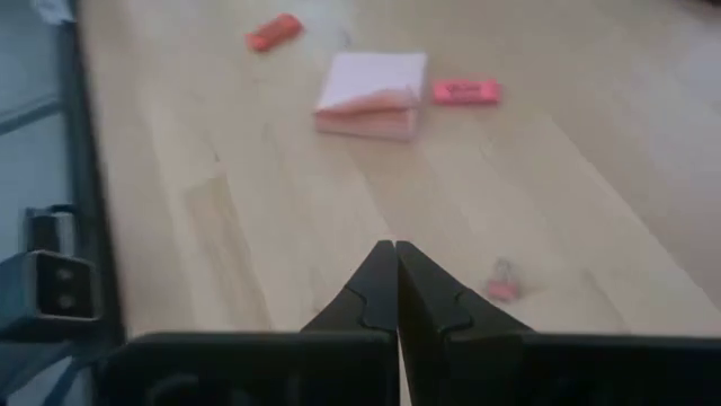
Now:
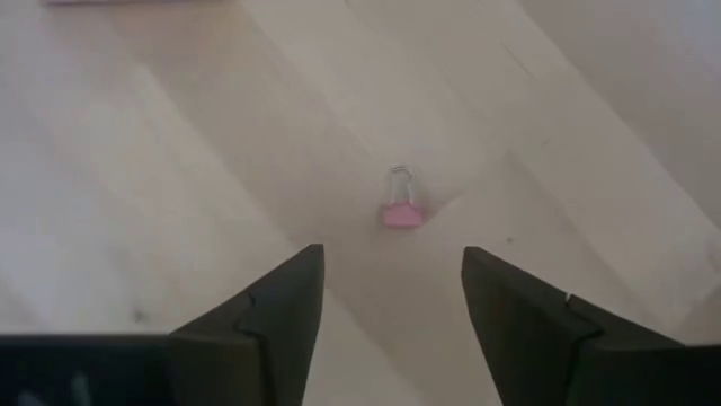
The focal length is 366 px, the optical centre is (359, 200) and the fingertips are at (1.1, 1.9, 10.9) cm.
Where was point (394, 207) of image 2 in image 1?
[496, 284]
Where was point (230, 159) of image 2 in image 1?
[396, 231]
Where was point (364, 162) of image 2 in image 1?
[480, 251]
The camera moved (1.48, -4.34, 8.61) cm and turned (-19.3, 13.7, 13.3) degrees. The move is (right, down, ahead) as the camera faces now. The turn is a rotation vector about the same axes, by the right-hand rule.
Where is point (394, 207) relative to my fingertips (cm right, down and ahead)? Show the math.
Same point in image 1: (496, 284)
Lens distortion: small
With the camera's turn undone = (496, 284) rotated by (19.3, -13.7, -13.3) degrees = (403, 137)
Disparity in y = 137 - 207 = -70 px
Pixels from centre = 137 - 200 = -63 px
Depth = (focal length * move down - pixels from centre * move ahead) / disparity = (366 * (-4.34) - (-63) * 8.61) / (-70) = (-1588.44 - (-542.43)) / (-70) = -1046.01 / (-70) = 14.9 cm
Right of the camera = (x - centre x) * depth / focal length = (394 - 359) * 14.9 / 366 = 1.4 cm
Down from the camera = (y - centre y) * depth / focal length = (207 - 200) * 14.9 / 366 = 0.3 cm
Offset = (right, down, depth) - fingertips = (1.4, 0.3, 14.9) - (1.1, 1.9, 10.9) = (0.3, -1.6, 4.0) cm
Would closing now pinch that exact spot? no
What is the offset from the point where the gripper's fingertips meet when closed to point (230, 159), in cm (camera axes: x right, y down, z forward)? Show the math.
Same point in image 1: (396, 231)
Lens distortion: small
With the camera's turn undone = (396, 231) rotated by (19.3, -13.7, -13.3) degrees = (299, 107)
Disparity in x = 299 - 230 = 69 px
Pixels from centre = 299 - 359 = -60 px
Depth = (focal length * move right - pixels from centre * move ahead) / disparity = (366 * 1.48 - (-60) * 8.61) / 69 = (541.68 - (-516.6)) / 69 = 1058.28 / 69 = 15.3 cm
Right of the camera = (x - centre x) * depth / focal length = (230 - 359) * 15.3 / 366 = -5.4 cm
Down from the camera = (y - centre y) * depth / focal length = (159 - 200) * 15.3 / 366 = -1.7 cm
Offset = (right, down, depth) - fingertips = (-5.4, -1.7, 15.3) - (1.1, 1.9, 10.9) = (-6.5, -3.6, 4.4) cm
Would closing now pinch that exact spot? no
